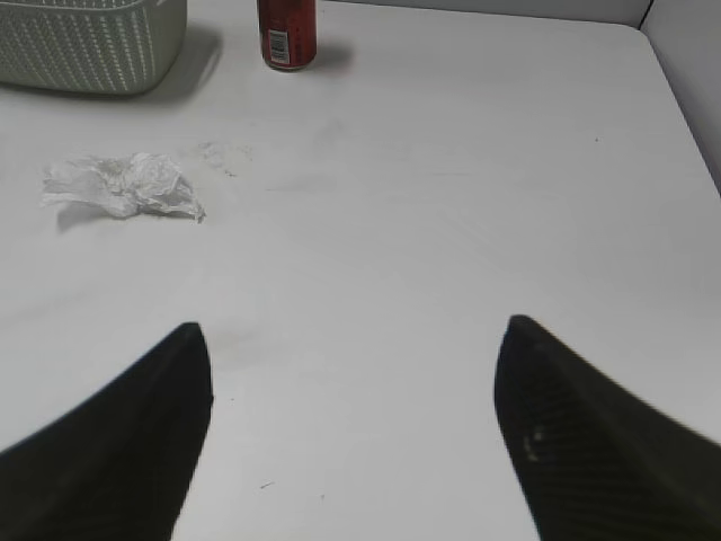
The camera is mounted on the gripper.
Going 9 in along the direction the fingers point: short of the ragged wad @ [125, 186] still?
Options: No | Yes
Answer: Yes
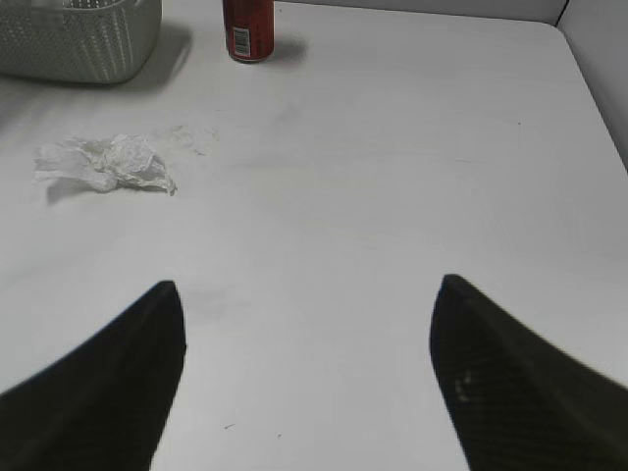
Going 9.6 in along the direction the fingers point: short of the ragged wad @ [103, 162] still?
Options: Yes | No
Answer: Yes
